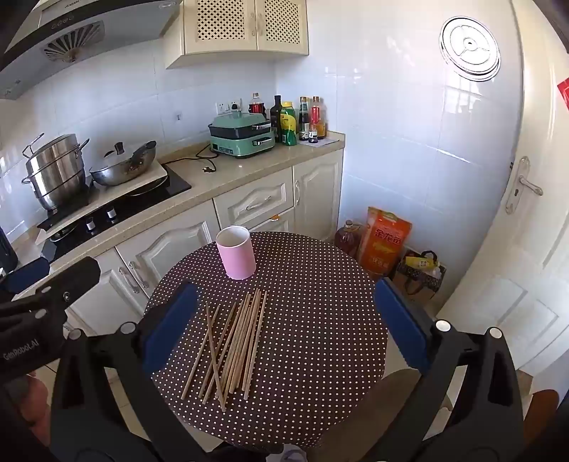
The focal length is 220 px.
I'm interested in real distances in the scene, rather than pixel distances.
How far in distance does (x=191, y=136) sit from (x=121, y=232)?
0.80 metres

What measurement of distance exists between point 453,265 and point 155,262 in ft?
4.83

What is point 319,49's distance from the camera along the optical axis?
1.02 m

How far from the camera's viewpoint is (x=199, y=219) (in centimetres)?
77.4

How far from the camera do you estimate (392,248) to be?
46.29 inches

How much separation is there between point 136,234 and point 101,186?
41.0 centimetres

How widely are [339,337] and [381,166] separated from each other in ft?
3.27

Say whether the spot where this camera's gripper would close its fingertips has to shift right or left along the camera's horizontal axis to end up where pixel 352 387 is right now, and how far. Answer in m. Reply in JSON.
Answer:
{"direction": "right", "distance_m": 0.120}

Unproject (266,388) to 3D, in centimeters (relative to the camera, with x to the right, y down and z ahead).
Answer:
(-3.6, 30.2, 31.0)

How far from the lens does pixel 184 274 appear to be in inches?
21.84

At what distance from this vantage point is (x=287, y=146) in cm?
114.8

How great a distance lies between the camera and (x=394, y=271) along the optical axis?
111.2 cm

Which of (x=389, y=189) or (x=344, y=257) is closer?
(x=344, y=257)

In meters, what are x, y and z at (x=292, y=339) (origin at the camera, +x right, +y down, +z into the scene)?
(0.013, 0.238, 0.397)

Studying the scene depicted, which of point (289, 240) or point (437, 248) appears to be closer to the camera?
point (289, 240)

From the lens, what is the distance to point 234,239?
530 millimetres

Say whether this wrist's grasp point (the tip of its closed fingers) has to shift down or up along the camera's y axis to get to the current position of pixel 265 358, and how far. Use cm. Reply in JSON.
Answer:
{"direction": "down", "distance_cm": 22.8}

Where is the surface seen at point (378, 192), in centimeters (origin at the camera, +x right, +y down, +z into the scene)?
(54.5, -16.8, 119.9)

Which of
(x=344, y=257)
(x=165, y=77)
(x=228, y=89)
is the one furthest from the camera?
(x=228, y=89)

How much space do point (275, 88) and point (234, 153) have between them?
0.79 metres

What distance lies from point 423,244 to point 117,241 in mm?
1456

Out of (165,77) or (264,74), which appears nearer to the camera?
(165,77)

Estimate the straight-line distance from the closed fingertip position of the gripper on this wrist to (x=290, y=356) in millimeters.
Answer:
324

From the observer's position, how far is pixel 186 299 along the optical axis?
0.10m

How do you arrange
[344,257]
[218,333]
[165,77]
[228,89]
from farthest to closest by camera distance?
[228,89] → [165,77] → [344,257] → [218,333]

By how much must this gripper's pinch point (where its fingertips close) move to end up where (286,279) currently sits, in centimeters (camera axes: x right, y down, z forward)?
(0.0, 10.7, 40.4)

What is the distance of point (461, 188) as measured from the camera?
0.80m
